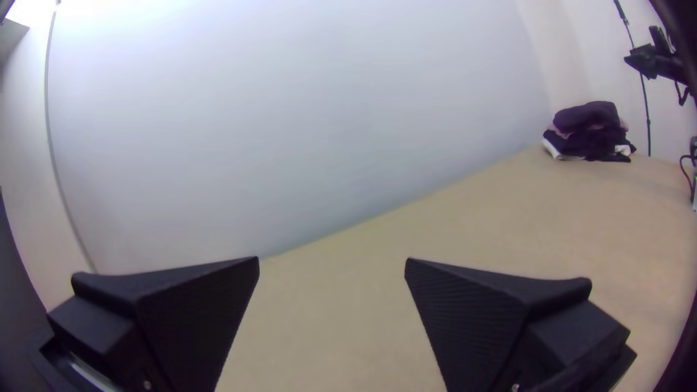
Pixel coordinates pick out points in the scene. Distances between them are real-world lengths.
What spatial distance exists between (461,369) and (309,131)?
549mm

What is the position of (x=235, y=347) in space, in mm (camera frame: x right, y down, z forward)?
(-138, 212, 299)

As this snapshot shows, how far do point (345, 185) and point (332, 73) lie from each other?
27.3 centimetres

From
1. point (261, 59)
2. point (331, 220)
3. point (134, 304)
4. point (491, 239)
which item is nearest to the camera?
point (134, 304)

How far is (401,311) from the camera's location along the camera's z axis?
0.927 ft

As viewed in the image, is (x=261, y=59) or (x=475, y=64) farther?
(x=475, y=64)

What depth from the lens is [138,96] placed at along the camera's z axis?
0.434 meters

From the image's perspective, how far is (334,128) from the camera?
0.570m

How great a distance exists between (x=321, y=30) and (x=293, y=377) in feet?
2.205

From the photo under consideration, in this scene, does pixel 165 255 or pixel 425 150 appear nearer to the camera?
pixel 165 255

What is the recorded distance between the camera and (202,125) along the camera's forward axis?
49.6 cm

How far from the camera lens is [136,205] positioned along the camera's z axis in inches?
19.32

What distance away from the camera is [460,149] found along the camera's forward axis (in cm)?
66.9

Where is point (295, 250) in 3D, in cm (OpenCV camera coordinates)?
(-8.0, 11.2, 56.2)

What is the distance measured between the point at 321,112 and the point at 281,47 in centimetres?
18.9

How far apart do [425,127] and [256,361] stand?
2.130 ft

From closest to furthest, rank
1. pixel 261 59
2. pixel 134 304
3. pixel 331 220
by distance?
pixel 134 304
pixel 261 59
pixel 331 220

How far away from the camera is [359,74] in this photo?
0.555 m

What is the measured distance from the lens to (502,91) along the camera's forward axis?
67.7 centimetres

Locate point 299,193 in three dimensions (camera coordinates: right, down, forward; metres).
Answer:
(-0.073, -0.017, 0.582)

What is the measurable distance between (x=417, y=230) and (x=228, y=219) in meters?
0.419

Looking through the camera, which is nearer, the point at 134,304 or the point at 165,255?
the point at 134,304

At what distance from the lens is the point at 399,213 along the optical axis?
1.839 feet
